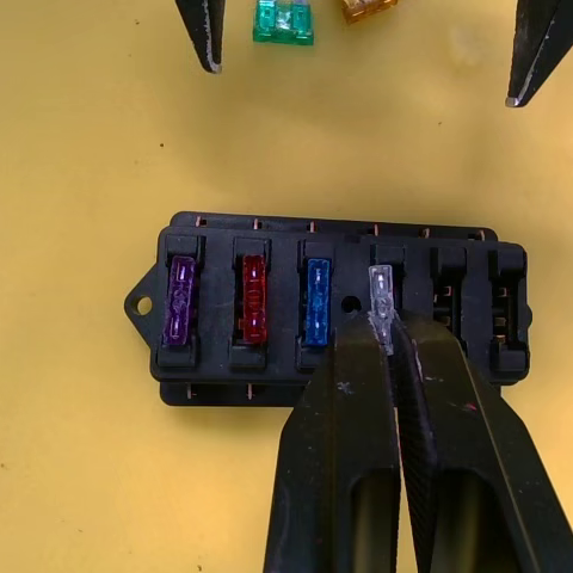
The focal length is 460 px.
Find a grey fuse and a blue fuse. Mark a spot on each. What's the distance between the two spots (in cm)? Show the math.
Grey fuse: pixel (379, 299), depth ≈ 10.7 cm
Blue fuse: pixel (315, 301), depth ≈ 10.6 cm
Offset in the image plane ≈ 1.5 cm
Depth offset = 10.7 - 10.6 = 0.1 cm
Total distance = √(offset in the image plane² + depth offset²) = √(1.5² + 0.1²) = 1.5 cm
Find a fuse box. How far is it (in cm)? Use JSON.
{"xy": [338, 314], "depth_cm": 10.8}
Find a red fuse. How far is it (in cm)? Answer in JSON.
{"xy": [253, 299], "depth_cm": 10.4}
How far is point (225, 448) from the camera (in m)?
0.125
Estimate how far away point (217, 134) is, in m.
0.135
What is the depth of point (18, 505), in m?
0.117
